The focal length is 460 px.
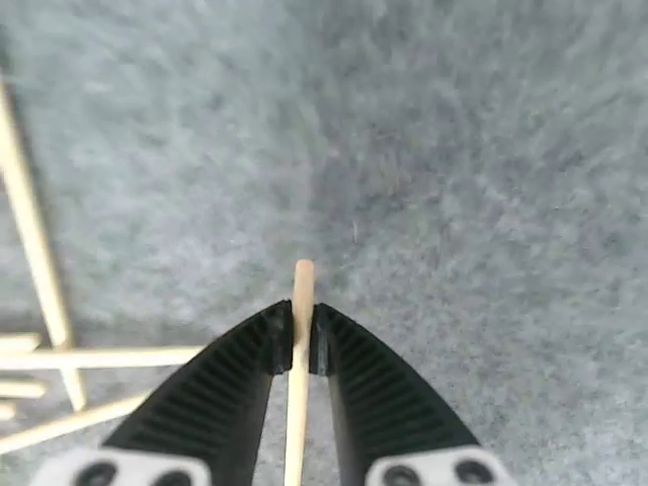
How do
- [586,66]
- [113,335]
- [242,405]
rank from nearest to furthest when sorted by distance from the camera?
[242,405] → [586,66] → [113,335]

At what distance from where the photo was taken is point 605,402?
0.551 ft

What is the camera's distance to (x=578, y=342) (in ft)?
0.528

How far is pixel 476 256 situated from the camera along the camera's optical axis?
153 mm

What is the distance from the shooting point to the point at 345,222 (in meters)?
0.152

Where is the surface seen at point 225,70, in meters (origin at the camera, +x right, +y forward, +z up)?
(-0.028, 0.138, 0.050)

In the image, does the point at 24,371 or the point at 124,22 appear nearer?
the point at 124,22

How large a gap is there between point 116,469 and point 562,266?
0.139 meters

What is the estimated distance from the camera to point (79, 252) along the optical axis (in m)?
0.166

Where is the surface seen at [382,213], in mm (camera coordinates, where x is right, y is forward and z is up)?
(20, 150, 8)

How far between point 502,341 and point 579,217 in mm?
50

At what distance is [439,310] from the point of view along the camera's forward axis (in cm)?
16.1

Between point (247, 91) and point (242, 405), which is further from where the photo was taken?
point (247, 91)

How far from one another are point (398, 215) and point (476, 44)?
2.14 inches

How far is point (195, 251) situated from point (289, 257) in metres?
0.033

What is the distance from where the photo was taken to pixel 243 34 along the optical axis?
0.438 ft

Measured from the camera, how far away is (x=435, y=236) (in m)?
0.152

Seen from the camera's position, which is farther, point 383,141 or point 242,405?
point 383,141

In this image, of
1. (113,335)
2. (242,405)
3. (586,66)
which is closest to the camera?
(242,405)

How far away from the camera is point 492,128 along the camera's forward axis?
0.450 ft

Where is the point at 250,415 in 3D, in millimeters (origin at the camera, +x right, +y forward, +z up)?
(-14, 93, -36)

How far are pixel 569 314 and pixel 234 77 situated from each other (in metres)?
0.135

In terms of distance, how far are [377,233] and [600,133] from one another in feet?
0.236
